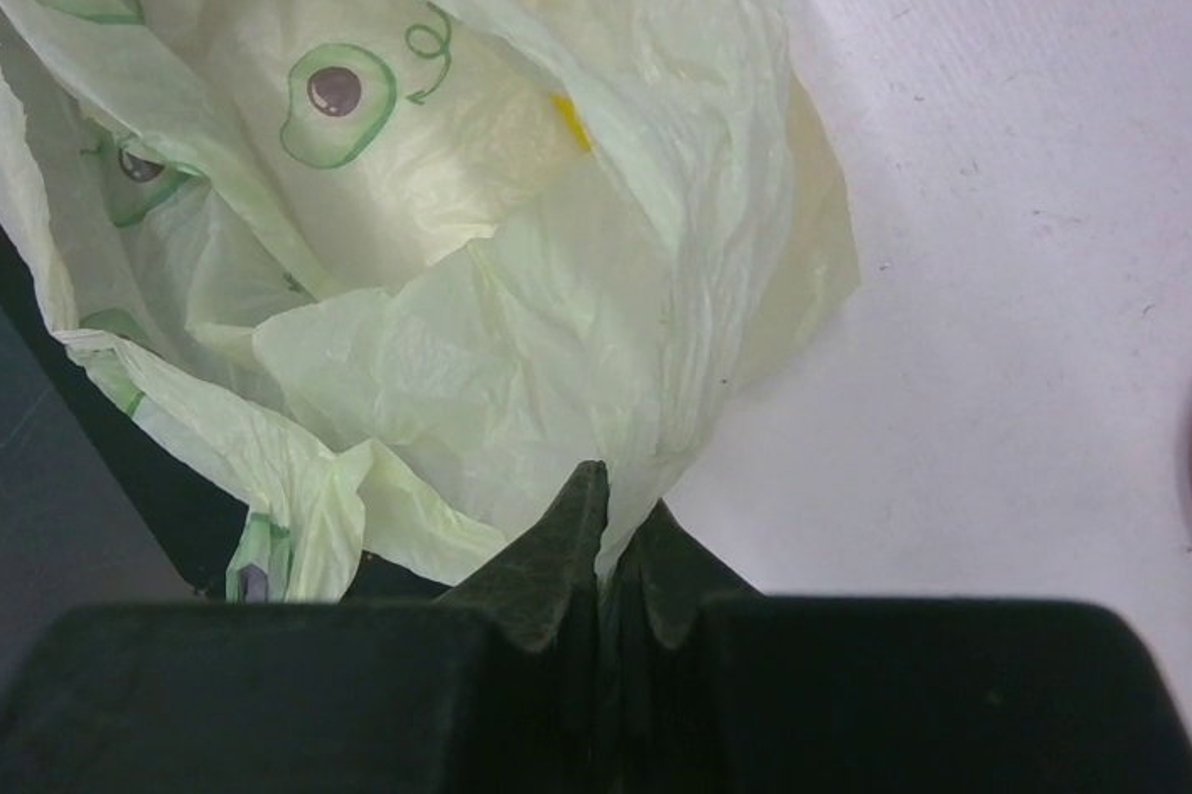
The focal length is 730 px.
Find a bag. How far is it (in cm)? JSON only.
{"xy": [427, 228], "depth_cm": 32.0}
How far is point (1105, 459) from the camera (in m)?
0.325
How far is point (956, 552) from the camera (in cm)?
33.3
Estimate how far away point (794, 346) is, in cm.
31.8
